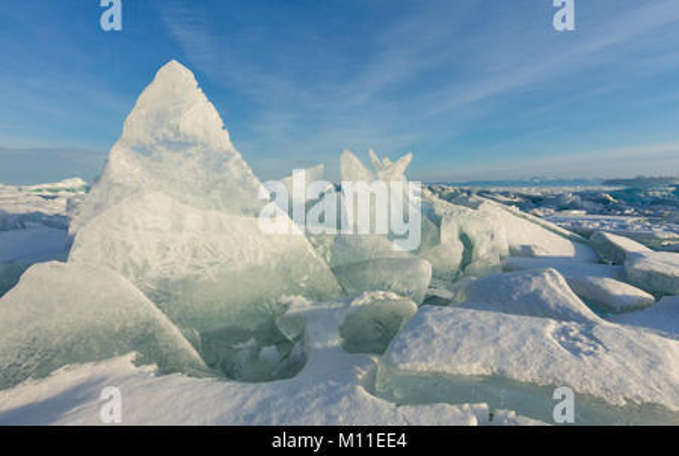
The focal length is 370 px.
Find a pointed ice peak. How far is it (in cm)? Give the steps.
Pixel: (174, 112)
Endpoints: (135, 106), (222, 123)
Size in pixels = sqrt((222 - 135)^2 + (123 - 106)^2) = 89 px
True size ≈ 45.0 cm
Distance = focal length * true size / size in pixels = 370 * 45.0 / 89 = 187.1 cm
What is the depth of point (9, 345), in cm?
127.1
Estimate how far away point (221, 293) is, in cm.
169.6
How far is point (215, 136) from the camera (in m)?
1.924
